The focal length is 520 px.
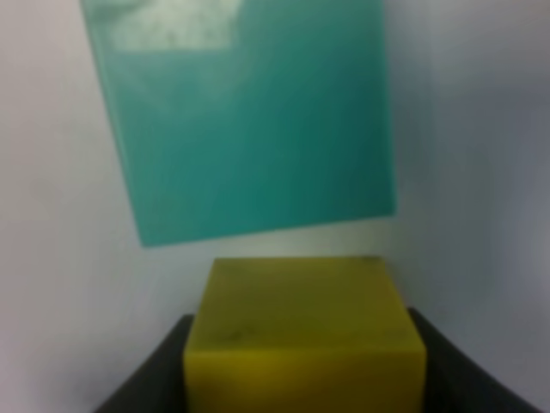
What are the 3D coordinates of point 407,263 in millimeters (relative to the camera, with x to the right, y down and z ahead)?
(32, 14, 128)

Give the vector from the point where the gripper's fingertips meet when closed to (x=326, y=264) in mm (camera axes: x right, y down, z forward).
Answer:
(10, -16, 8)

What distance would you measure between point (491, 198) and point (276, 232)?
0.051 metres

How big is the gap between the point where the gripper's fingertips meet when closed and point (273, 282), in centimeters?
1.3

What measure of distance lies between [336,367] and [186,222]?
0.159 feet

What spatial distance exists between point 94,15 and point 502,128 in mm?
92

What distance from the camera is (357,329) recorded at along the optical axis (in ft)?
0.345

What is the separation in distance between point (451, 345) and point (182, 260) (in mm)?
64

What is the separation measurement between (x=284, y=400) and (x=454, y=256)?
0.177 ft

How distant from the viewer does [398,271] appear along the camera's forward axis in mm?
129

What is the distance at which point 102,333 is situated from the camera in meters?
0.131

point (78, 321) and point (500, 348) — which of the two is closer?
point (500, 348)

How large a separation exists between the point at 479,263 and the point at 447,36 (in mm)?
54

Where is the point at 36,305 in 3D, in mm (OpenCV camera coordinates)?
(-58, 24, 128)

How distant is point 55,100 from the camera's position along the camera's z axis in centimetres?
11.6

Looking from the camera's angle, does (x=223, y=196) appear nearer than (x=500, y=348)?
No

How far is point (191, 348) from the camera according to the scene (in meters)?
0.100

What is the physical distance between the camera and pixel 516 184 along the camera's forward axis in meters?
0.123

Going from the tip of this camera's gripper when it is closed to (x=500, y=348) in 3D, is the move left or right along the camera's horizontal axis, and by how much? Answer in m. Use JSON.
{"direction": "right", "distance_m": 0.038}

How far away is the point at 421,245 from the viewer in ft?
0.414

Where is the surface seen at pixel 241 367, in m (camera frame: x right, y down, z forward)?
(-0.007, 0.031, 0.101)

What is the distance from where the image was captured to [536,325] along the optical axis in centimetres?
13.4

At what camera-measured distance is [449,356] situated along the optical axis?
0.110 m

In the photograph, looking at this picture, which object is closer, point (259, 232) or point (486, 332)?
point (486, 332)
